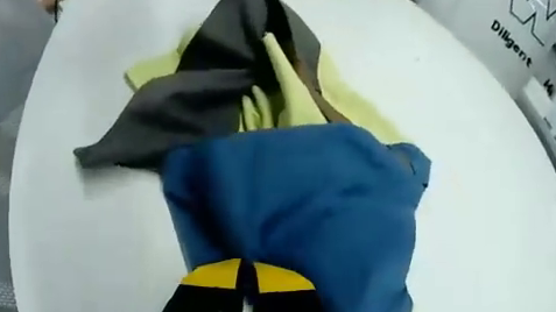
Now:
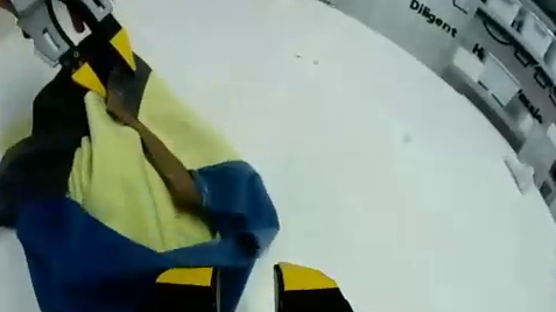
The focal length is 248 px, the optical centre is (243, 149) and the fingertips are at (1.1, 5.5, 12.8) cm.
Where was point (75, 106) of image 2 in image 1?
[244, 52]
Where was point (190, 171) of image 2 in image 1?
[387, 145]
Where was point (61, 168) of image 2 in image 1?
[229, 112]
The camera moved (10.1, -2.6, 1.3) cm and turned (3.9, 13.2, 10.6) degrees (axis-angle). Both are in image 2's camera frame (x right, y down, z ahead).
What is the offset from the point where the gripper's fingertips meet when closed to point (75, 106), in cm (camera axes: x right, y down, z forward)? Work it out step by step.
Match in image 1: (244, 52)
Lens distortion: too large to triangulate
Depth ~ 19.8 cm
Right of the camera ~ -16.4 cm
Down from the camera ~ -4.2 cm
Offset = (right, down, depth) - fingertips = (-16.4, -4.2, 19.8) - (1.1, 5.5, 12.8) = (-17.5, -9.7, 7.0) cm
Between the fingers? no
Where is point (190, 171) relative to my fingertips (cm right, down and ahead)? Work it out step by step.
Match in image 1: (387, 145)
Lens distortion: too large to triangulate
Depth ~ 19.7 cm
Right of the camera = (x - centre x) * depth / focal length = (190 - 243) * 19.7 / 248 = -4.2 cm
Down from the camera = (y - centre y) * depth / focal length = (171 - 149) * 19.7 / 248 = 1.7 cm
Offset = (right, down, depth) - fingertips = (-4.2, 1.7, 19.7) - (1.1, 5.5, 12.8) = (-5.3, -3.8, 6.9) cm
Between the fingers? no
